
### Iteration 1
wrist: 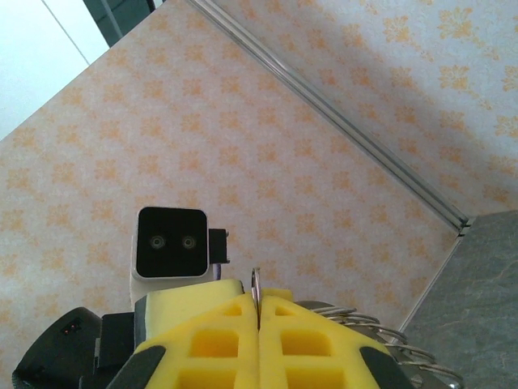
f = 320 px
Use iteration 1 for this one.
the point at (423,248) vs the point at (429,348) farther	the point at (423,248)
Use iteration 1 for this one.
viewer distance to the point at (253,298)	86 mm

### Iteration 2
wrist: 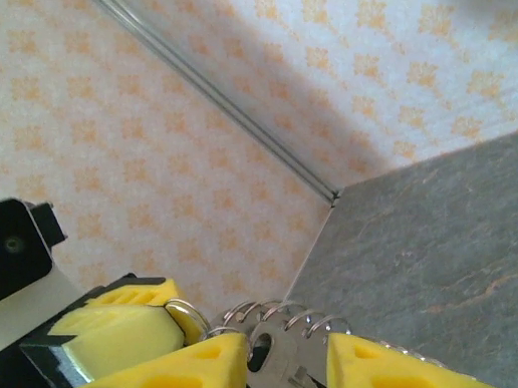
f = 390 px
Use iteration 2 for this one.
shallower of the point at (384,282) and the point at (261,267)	the point at (384,282)
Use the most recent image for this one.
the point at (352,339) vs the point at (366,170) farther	the point at (366,170)
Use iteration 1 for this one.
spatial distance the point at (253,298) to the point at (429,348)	602 mm
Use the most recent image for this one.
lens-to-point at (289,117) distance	888 mm
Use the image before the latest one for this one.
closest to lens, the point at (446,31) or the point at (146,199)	the point at (446,31)
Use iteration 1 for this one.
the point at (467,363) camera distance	464 mm
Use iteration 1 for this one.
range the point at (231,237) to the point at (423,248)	475 mm
